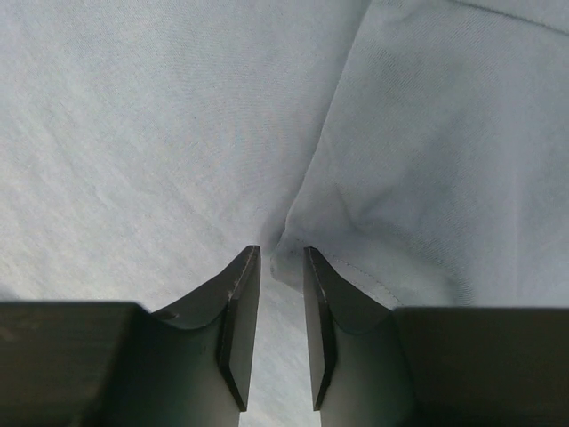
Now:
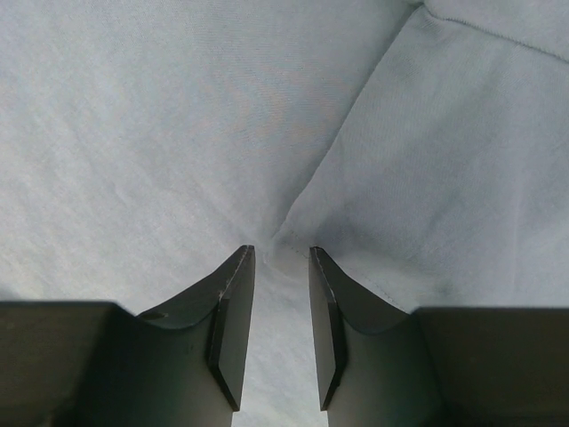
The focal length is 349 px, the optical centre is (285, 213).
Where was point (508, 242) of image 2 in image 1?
[506, 239]
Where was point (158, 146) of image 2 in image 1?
[132, 147]
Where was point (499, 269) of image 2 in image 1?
[498, 269]
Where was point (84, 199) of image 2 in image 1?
[69, 203]
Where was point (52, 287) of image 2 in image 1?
[48, 289]
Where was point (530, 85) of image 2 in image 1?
[519, 62]
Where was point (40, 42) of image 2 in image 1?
[15, 50]
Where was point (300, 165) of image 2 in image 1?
[273, 161]
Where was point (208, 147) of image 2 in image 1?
[180, 146]
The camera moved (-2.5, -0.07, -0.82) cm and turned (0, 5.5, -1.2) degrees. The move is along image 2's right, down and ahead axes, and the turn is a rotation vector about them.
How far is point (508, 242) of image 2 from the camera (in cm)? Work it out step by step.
Same point in image 1: (506, 239)
Lens distortion: small
Without the rotation = (506, 239) rotated by (0, -5.5, 1.2) degrees = (461, 242)
Disparity in x = 461 - 508 = -47 px
Pixels from centre = 461 - 285 = 176 px
Depth = (focal length · move right - pixels from centre · move ahead) / disparity = (349 · (-2.5) - 176 · (-0.82)) / (-47) = (-872.5 - (-144.32)) / (-47) = -728.18 / (-47) = 15.5 cm
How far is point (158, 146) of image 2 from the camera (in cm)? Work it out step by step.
Same point in image 1: (132, 147)
Lens distortion: small
Without the rotation = (132, 147) rotated by (0, -5.5, 1.2) degrees = (92, 140)
Disparity in x = 92 - 158 = -66 px
Pixels from centre = 92 - 285 = -193 px
Depth = (focal length · move right - pixels from centre · move ahead) / disparity = (349 · (-2.5) - (-193) · (-0.82)) / (-66) = (-872.5 - 158.26) / (-66) = -1030.76 / (-66) = 15.6 cm
